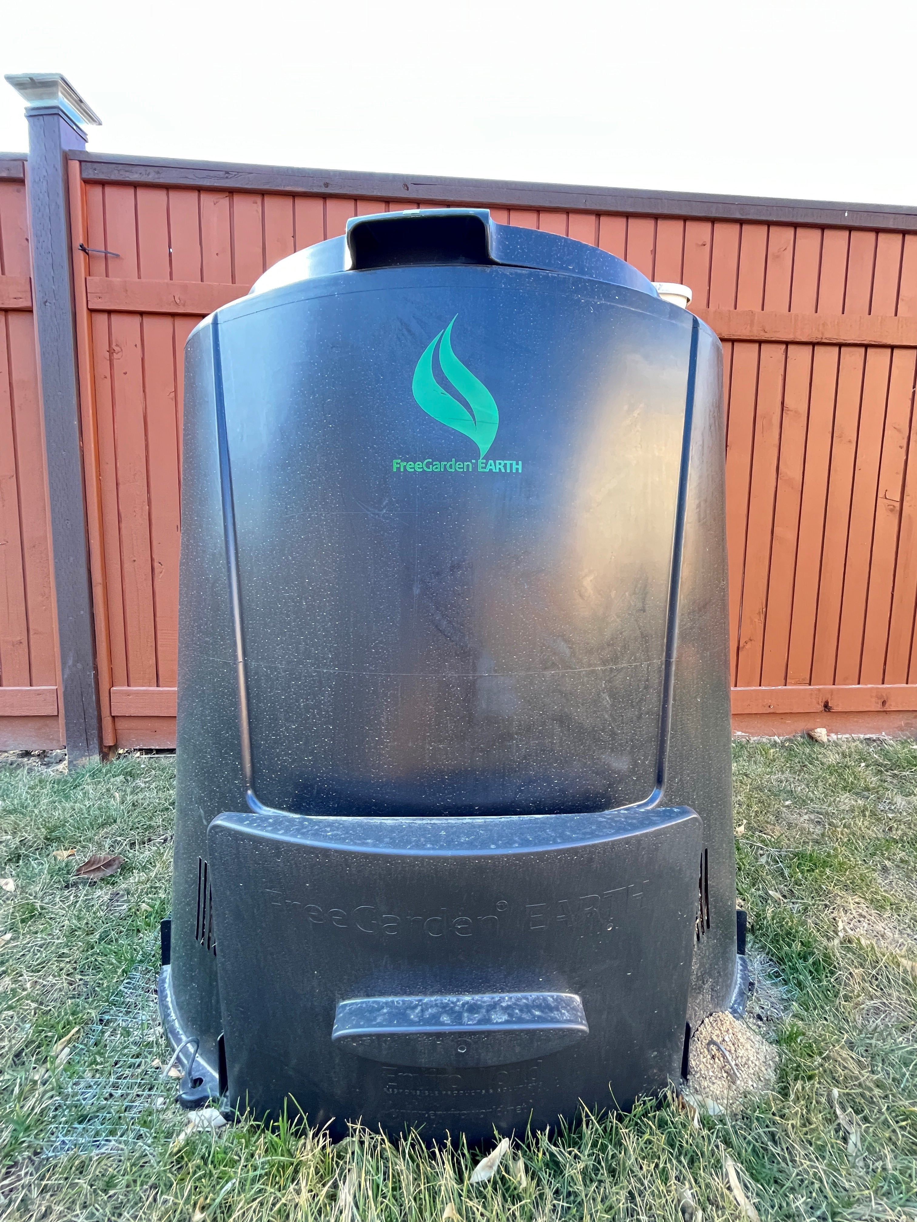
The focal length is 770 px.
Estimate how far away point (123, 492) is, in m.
2.171
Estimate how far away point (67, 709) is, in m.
2.155
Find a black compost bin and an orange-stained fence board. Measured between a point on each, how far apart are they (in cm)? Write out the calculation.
Black compost bin: at (446, 686), depth ≈ 77.2 cm
Orange-stained fence board: at (159, 296), depth ≈ 209.4 cm
Gap across the image ≈ 123.6 cm
Depth gap = 209.4 − 77.2 = 132.2 cm
Total distance = √(gap across the image² + depth gap²) = √(123.6² + 132.2²) = 181.0 cm
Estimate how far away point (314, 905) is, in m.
0.747
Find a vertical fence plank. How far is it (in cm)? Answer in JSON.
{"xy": [92, 445], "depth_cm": 212.7}
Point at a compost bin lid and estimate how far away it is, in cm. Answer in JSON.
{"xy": [450, 248], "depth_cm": 78.9}
